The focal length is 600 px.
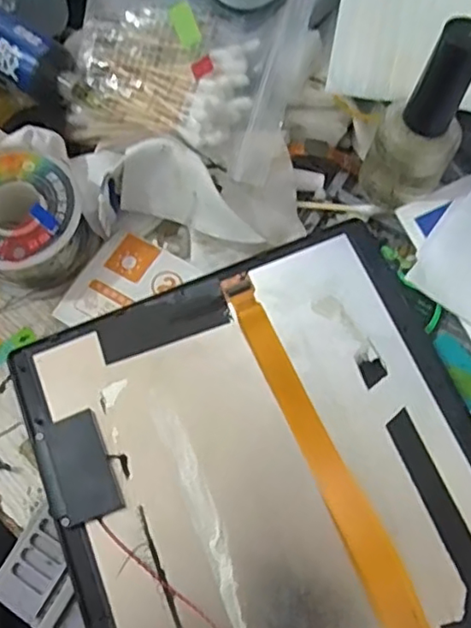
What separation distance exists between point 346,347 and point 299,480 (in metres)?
0.06

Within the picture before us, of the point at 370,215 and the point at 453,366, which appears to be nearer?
the point at 453,366

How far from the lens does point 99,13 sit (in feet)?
0.92

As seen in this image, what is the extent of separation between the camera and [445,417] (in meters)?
0.22

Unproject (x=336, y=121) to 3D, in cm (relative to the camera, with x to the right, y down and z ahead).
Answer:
(4.4, -8.3, 27.4)

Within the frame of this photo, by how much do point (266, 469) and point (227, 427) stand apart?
0.02 metres

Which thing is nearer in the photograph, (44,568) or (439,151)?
(44,568)

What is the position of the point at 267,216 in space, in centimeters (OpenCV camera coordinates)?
(1.4, -4.1, 26.4)

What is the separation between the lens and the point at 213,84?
256mm

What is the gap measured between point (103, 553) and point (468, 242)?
184mm

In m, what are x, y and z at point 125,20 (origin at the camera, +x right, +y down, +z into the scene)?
(-0.047, -0.124, 0.274)

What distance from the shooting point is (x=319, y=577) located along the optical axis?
7.91 inches

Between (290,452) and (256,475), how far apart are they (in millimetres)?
15

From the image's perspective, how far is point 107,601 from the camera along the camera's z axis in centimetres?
20.2

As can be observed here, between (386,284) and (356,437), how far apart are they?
6.8cm

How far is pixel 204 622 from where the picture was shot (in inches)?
7.75

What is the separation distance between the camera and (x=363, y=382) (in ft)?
0.75

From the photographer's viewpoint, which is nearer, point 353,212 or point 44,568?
point 44,568

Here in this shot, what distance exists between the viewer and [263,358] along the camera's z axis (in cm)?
23.5

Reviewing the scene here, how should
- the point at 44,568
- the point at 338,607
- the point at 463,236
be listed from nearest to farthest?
the point at 338,607 < the point at 44,568 < the point at 463,236

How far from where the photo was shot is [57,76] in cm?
27.0

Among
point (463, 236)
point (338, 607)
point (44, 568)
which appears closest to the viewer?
point (338, 607)

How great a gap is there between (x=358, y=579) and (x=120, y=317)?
136 millimetres
